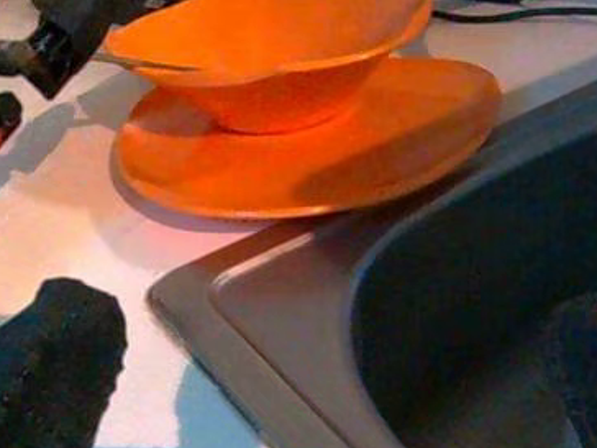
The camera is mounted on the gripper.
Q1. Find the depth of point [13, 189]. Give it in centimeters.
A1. 41.2 centimeters

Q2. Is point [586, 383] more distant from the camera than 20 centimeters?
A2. no

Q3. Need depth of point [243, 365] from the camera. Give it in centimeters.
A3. 25.9 centimeters

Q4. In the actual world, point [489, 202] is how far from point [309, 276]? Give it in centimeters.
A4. 12.6 centimeters

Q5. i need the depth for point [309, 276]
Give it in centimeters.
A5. 30.3 centimeters

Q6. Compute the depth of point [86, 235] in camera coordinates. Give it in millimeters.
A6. 358 millimeters

